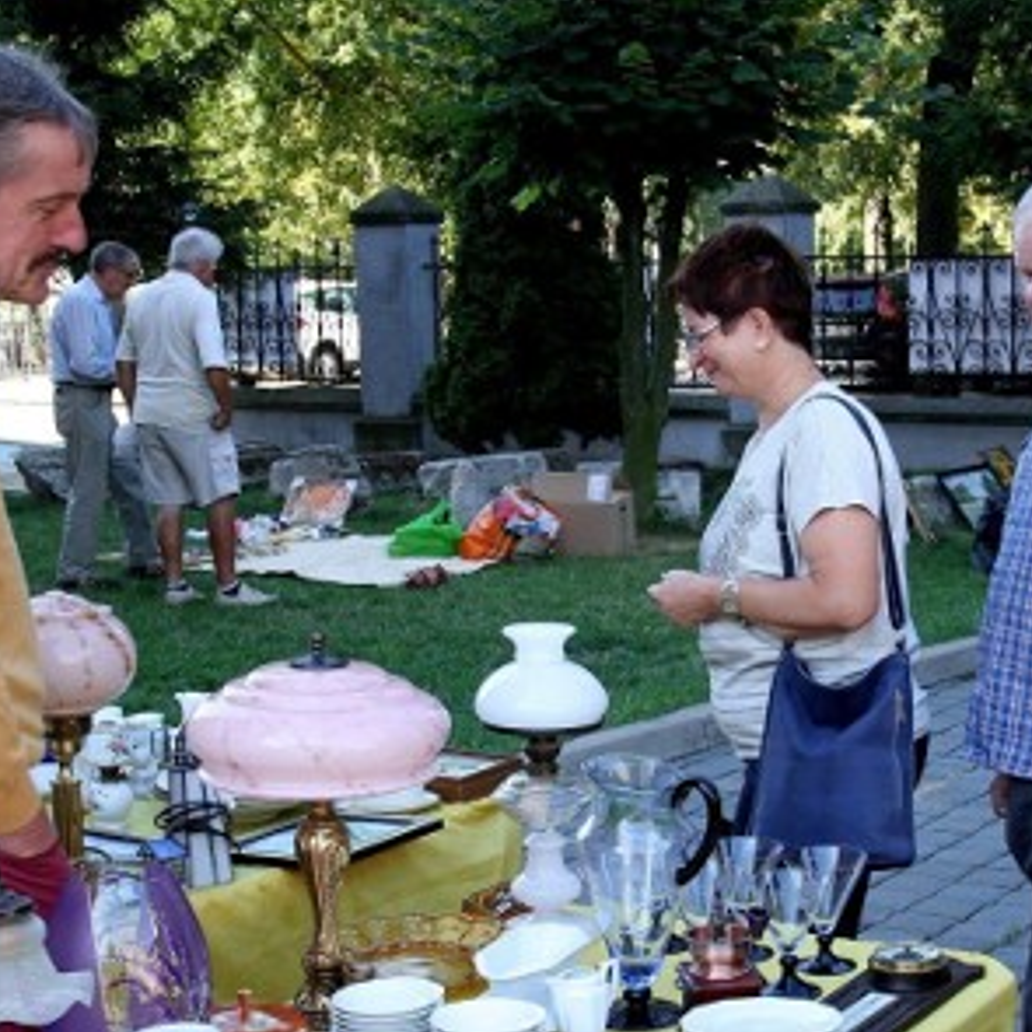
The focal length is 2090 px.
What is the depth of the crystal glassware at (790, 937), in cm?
305.3
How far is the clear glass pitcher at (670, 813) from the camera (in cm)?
318.0
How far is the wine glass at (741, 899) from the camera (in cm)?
306.6
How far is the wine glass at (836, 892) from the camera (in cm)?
305.3
